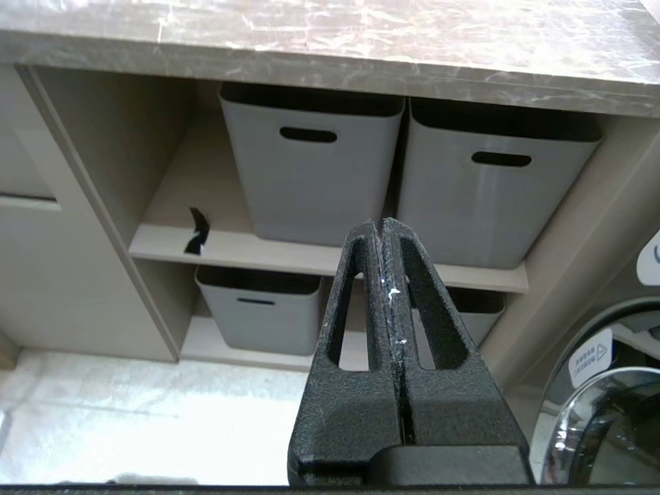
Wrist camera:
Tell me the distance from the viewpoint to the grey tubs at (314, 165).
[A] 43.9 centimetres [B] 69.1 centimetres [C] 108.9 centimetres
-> [B] 69.1 centimetres
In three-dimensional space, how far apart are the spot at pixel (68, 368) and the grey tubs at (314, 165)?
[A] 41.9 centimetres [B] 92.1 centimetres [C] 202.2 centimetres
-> [B] 92.1 centimetres
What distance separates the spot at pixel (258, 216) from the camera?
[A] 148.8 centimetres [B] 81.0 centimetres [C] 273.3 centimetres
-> [B] 81.0 centimetres
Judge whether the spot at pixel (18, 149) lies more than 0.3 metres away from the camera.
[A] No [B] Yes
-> [B] Yes
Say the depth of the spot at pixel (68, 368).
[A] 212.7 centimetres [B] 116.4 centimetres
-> [B] 116.4 centimetres
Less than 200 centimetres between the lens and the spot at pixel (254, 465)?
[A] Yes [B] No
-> [A] Yes
